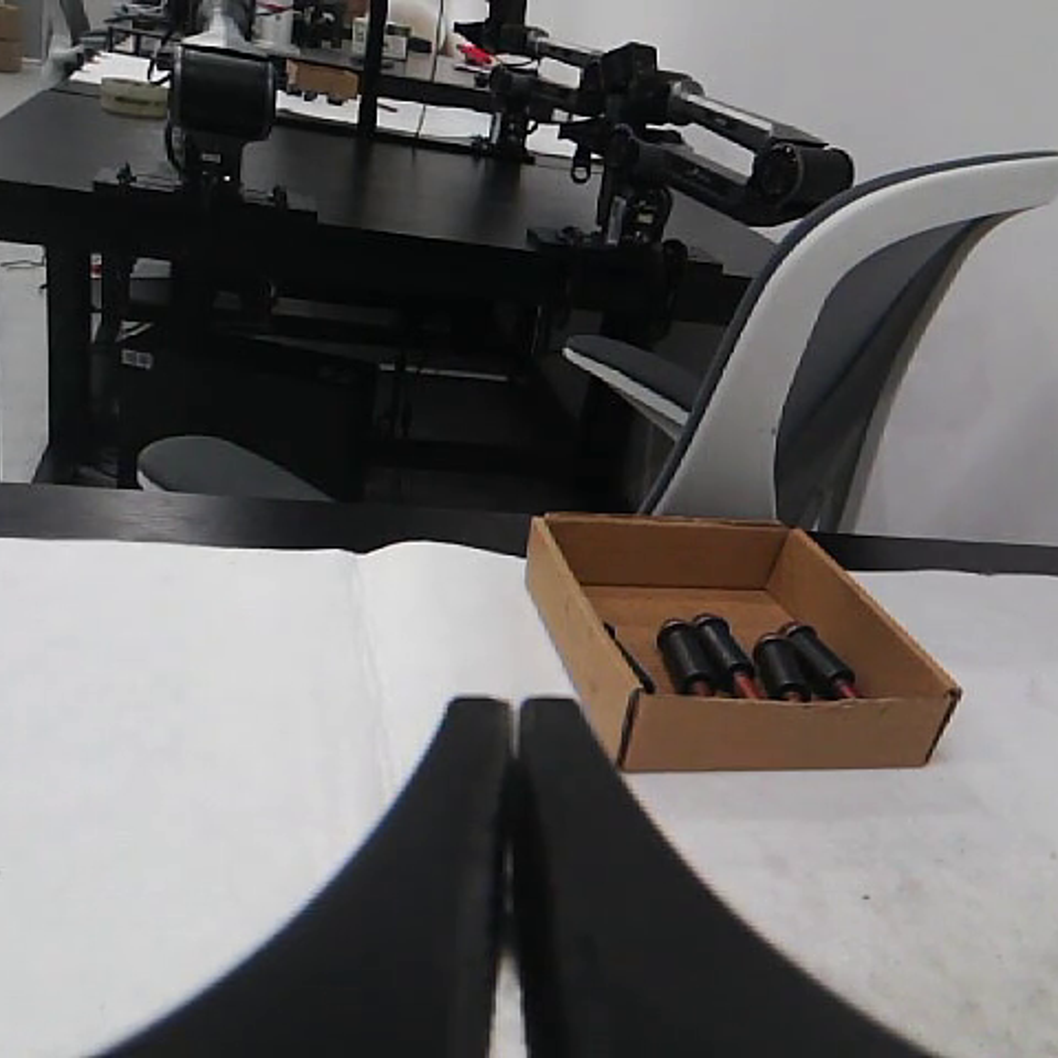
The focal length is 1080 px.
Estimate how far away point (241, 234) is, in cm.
122.5
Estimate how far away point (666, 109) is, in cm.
113.7
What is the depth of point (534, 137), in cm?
201.7
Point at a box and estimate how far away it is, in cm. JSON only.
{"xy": [631, 574], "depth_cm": 58.6}
